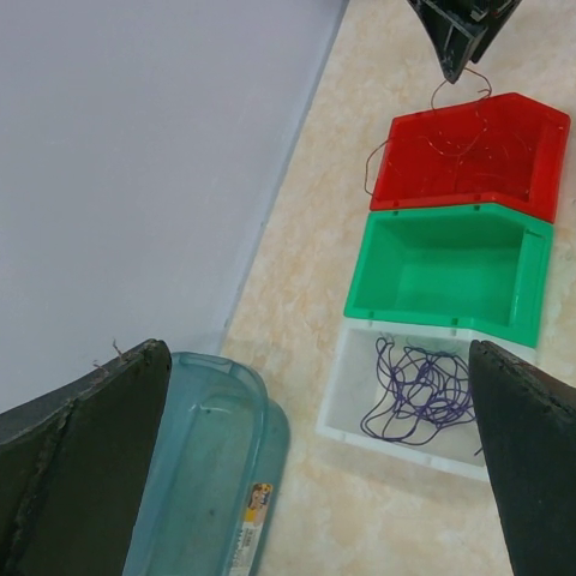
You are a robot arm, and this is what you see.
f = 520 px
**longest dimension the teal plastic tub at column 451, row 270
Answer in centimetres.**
18.3

